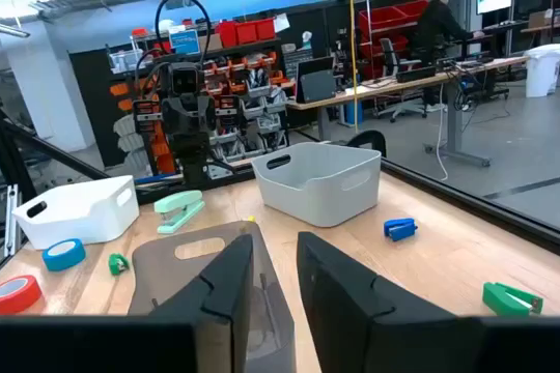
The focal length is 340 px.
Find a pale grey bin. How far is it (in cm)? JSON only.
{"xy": [316, 165], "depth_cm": 67.4}
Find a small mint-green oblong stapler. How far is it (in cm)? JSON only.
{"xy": [178, 206], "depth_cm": 60.3}
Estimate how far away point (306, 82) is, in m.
2.27
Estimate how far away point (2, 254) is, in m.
0.65
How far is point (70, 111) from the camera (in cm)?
468.7
